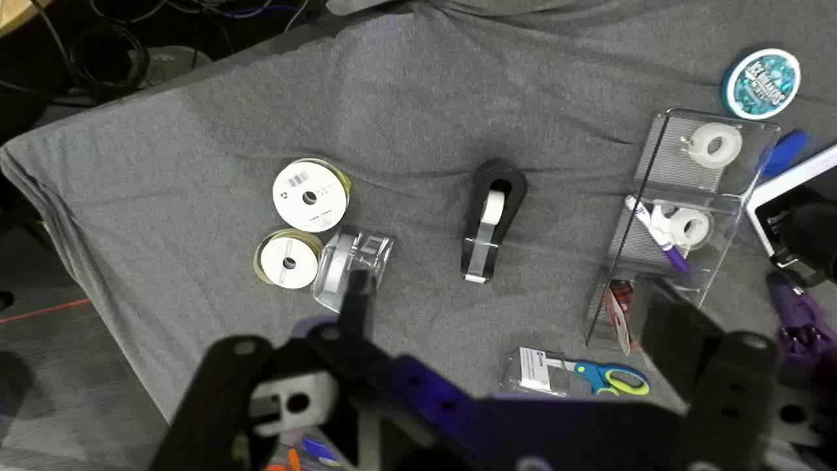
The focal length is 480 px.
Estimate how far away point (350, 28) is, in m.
0.591
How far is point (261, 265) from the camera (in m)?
0.710
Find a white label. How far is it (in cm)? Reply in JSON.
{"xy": [535, 370], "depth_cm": 70.1}
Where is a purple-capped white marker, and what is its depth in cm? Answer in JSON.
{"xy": [656, 234], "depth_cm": 65.7}
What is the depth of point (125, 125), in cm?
65.6
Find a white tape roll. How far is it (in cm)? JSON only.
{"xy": [701, 144], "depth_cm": 61.5}
